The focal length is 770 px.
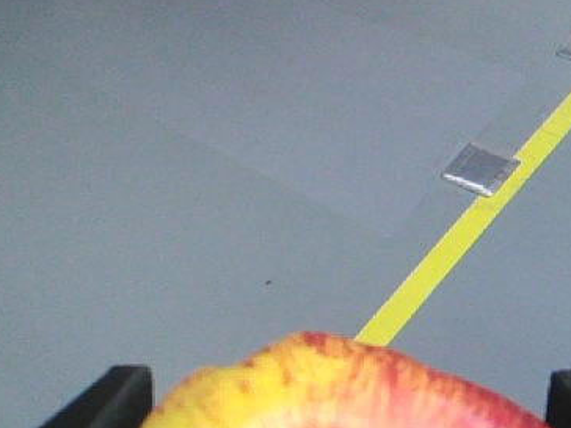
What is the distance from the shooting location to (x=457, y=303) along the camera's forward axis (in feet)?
4.317

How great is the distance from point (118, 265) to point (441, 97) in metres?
0.768

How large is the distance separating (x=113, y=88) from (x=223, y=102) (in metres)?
0.303

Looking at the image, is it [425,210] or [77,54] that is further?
[77,54]

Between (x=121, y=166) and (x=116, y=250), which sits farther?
(x=121, y=166)

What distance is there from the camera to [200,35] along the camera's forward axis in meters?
2.043

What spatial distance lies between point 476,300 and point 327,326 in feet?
0.856

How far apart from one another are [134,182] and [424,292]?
2.298 feet

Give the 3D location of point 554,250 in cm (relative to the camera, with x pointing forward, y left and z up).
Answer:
(134.9, -47.9, -6.4)

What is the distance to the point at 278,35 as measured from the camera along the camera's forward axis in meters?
1.978

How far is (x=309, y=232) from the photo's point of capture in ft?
4.921

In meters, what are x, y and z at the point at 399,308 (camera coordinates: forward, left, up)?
(1.338, -0.198, -0.165)

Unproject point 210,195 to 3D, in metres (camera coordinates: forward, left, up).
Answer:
(1.631, 0.153, 0.039)

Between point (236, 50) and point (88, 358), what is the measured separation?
897 millimetres

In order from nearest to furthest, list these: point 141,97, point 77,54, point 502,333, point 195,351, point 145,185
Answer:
point 502,333, point 195,351, point 145,185, point 141,97, point 77,54

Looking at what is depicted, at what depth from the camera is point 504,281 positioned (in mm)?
1326

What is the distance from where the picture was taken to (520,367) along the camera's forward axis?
1.205 metres

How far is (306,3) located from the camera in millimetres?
2047

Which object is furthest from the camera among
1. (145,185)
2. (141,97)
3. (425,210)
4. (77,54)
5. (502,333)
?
(77,54)

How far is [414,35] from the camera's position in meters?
1.864

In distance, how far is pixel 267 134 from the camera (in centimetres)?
172.5

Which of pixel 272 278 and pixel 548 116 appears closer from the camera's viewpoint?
pixel 272 278

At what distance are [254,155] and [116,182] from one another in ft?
0.994
